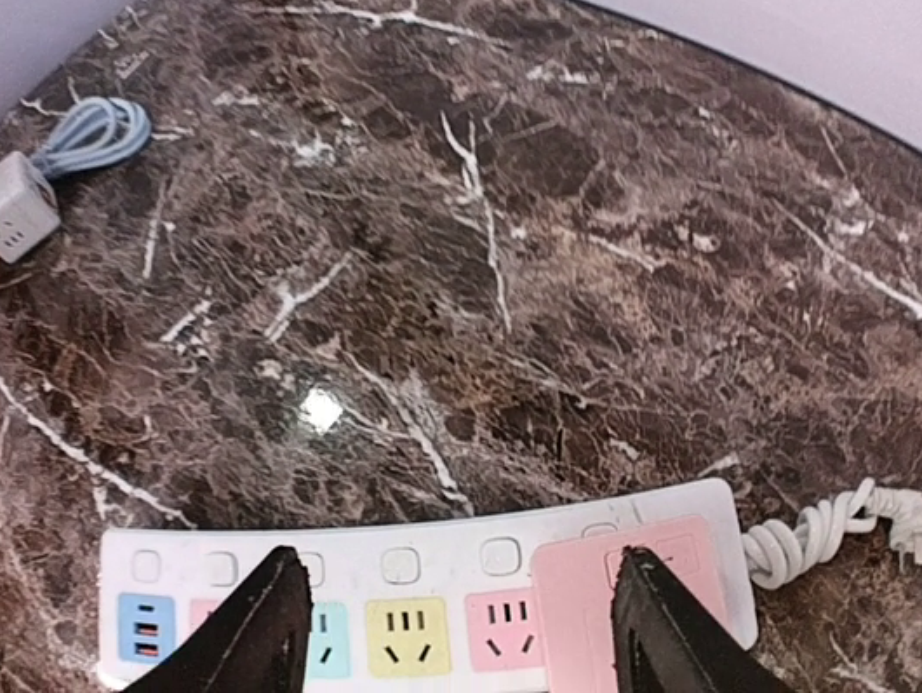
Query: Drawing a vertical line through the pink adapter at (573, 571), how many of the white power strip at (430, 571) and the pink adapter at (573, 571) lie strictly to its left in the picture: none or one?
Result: One.
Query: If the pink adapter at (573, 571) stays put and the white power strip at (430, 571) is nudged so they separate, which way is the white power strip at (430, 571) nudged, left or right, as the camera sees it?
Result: Left.
